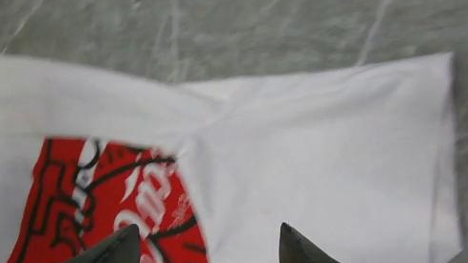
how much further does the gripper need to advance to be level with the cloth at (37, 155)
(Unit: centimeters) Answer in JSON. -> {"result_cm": 22.2}
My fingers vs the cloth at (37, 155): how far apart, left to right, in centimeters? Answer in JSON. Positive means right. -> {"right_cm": -20.9}
